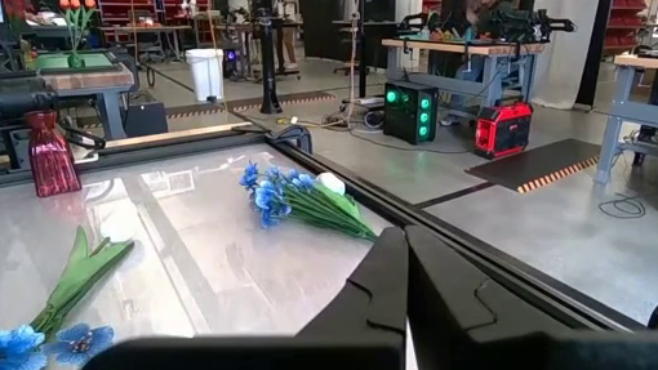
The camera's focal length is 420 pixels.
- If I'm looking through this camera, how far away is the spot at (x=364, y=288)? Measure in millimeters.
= 71
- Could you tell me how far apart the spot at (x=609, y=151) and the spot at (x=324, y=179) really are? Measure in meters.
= 2.884
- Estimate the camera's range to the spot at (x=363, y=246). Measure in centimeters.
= 44.6
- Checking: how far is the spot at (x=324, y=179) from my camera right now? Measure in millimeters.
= 542
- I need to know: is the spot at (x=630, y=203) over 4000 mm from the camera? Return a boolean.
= false
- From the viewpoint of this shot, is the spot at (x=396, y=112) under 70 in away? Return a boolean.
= false
